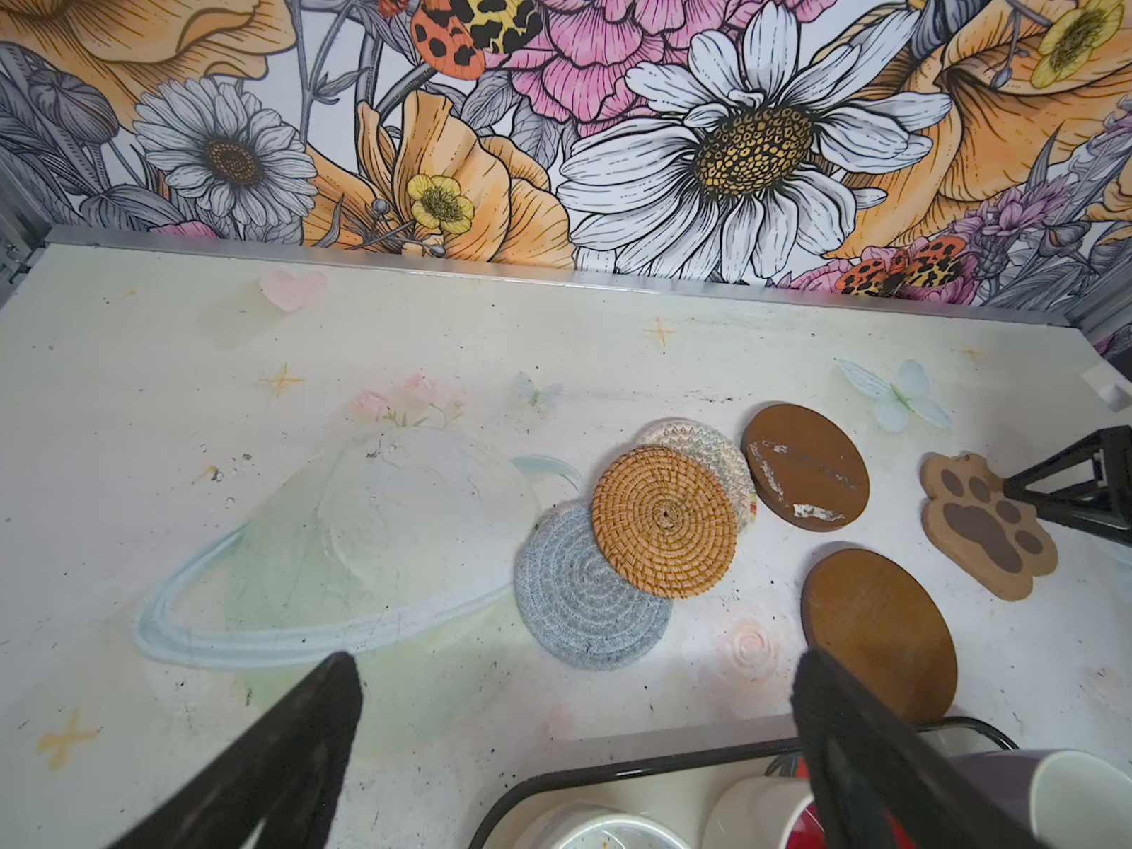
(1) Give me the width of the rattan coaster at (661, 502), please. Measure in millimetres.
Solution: 108 millimeters
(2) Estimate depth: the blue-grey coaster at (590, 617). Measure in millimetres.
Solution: 312 millimeters
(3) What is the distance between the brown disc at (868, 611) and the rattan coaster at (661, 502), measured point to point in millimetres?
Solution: 164 millimeters
